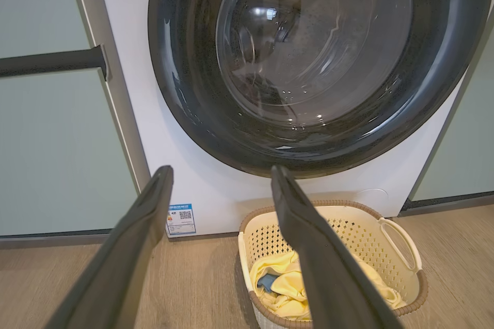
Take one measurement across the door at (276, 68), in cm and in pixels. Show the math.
True span ~ 46.8 cm
Opposite edges: (153, 68), (466, 68)
Span in pixels = 466 - 153 = 313 px
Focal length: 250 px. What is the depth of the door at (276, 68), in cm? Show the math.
Depth = focal length * true span / span in pixels = 250 * 46.8 / 313 = 37.4 cm
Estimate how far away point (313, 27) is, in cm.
39.5
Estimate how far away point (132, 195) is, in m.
0.551
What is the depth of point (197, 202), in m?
0.571
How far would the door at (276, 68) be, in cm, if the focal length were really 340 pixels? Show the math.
Depth = focal length * true span / span in pixels = 340 * 46.8 / 313 = 50.8 cm
